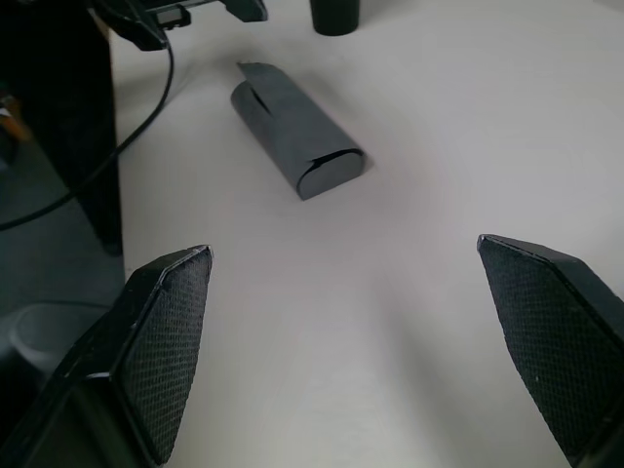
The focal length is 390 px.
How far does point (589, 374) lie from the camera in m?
0.062

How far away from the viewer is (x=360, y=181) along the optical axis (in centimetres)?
31.5

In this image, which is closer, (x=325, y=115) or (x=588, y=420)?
(x=588, y=420)

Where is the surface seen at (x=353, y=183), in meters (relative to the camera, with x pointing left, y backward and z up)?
(-0.037, -0.314, 0.040)

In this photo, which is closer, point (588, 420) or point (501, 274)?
point (588, 420)

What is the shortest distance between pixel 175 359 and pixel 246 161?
29.1 cm

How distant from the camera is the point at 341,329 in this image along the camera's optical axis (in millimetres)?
233

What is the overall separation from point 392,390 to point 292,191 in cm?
17.2

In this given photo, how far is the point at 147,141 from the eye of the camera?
383 millimetres

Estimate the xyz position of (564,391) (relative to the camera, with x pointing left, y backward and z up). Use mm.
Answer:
(-45, -67, -28)

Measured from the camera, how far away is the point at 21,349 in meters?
0.382

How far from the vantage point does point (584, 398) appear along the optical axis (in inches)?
2.46

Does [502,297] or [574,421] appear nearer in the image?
[574,421]

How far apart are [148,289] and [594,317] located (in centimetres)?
7.5

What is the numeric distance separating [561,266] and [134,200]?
1.080 ft

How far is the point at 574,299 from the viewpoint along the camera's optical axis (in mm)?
65

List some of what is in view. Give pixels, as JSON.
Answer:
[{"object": "pale table", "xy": [438, 146]}, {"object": "black cable", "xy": [149, 121]}]

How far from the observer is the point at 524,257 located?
0.266 ft
